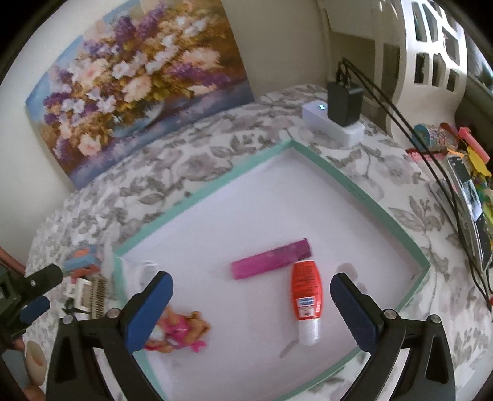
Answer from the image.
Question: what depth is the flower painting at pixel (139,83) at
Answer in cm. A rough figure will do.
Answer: 29 centimeters

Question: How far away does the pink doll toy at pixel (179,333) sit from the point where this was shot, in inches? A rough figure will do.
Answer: 6 inches

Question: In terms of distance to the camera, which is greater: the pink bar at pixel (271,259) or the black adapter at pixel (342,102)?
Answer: The black adapter

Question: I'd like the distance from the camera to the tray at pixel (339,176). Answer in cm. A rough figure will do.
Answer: 20 centimeters

